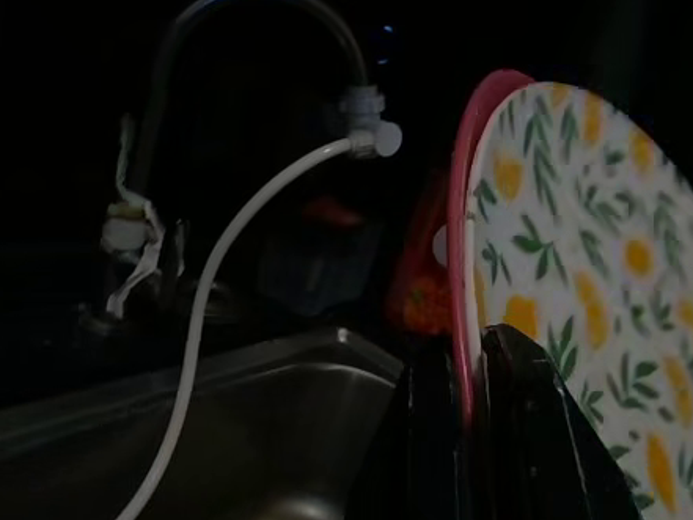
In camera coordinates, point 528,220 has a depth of 149 millimeters.
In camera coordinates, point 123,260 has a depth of 488 millimeters.
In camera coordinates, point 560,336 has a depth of 150 millimeters.
